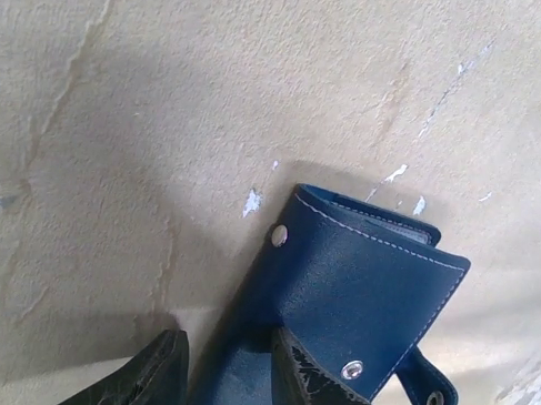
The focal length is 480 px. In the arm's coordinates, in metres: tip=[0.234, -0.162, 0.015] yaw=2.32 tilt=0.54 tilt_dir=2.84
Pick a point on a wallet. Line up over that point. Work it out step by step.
Wallet: pixel (351, 282)
Going straight down, the gripper lands at: (222, 331)
Gap right in the image ≈ 0.041 m
Gap up in the image ≈ 0.014 m
Image right, in the arm's axes = (cos(yaw), sin(yaw)) = (cos(2.32), sin(2.32)) = (-0.681, 0.732)
Image up, in the arm's axes = (-sin(yaw), cos(yaw)) = (-0.732, -0.681)
Move = gap right * image right + gap up * image up = 0.041 * (-0.681, 0.732) + 0.014 * (-0.732, -0.681) = (-0.038, 0.020) m
New position = tip + move = (0.234, -0.162) + (-0.038, 0.020) = (0.196, -0.142) m
Length of the move = sqrt((-0.038)^2 + 0.020^2) = 0.043 m
Already lined up (within 0.02 m)? 0.043 >= 0.02, so no
